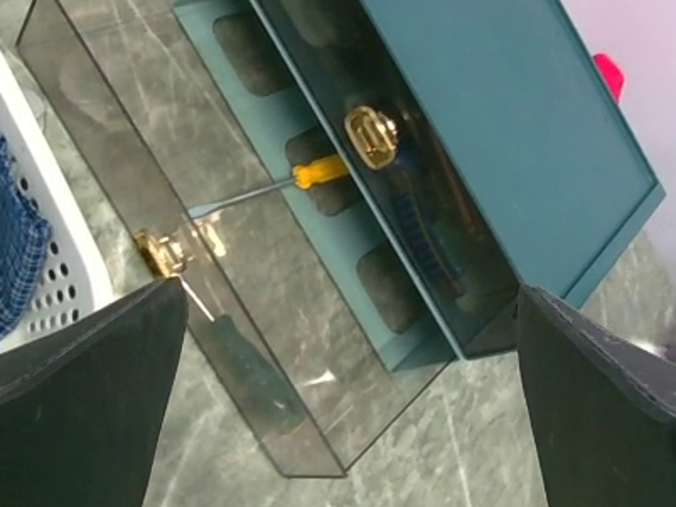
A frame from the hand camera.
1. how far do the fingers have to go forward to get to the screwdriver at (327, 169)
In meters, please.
0.276 meters
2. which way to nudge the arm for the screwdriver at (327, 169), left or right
left
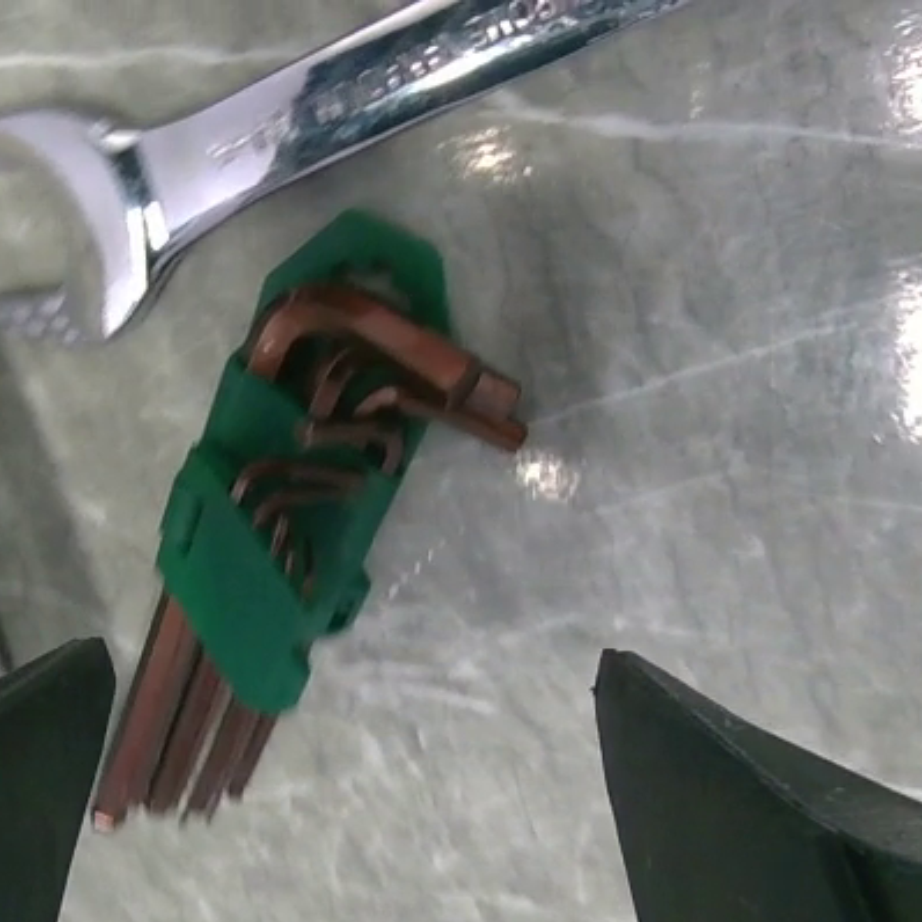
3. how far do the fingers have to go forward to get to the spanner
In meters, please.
0.091 meters
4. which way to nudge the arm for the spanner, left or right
left
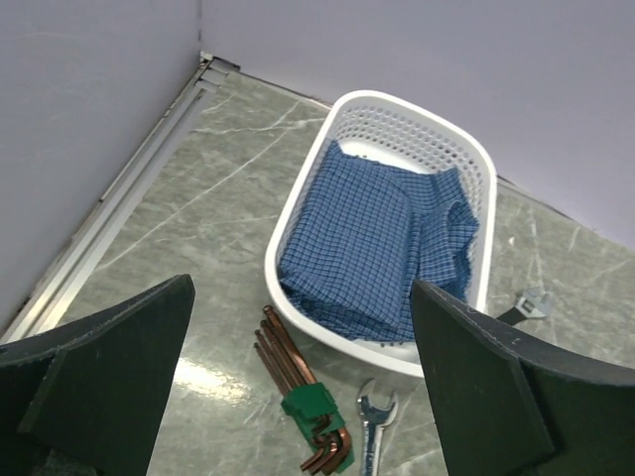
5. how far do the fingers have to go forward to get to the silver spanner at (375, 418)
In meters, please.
0.038 meters
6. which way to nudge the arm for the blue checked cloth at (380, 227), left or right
right
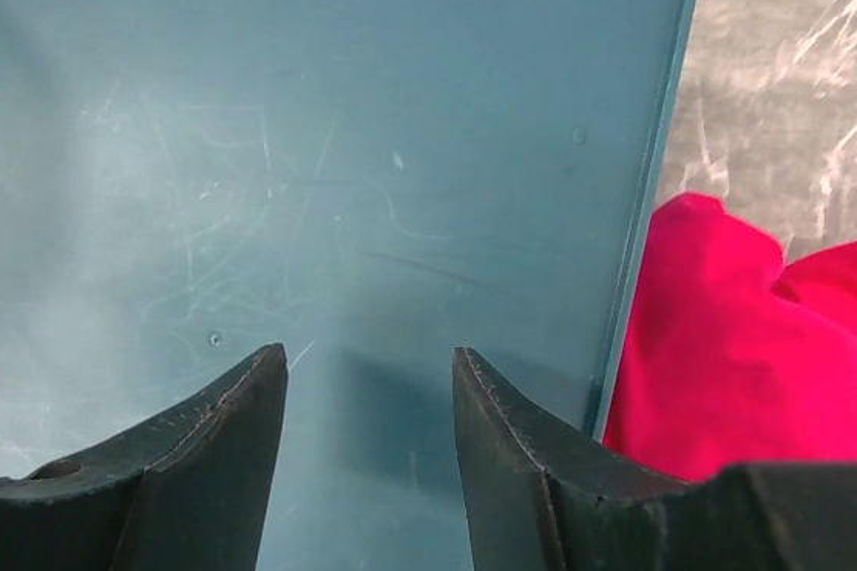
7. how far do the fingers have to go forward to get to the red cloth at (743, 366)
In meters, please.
0.060 meters
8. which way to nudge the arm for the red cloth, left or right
right
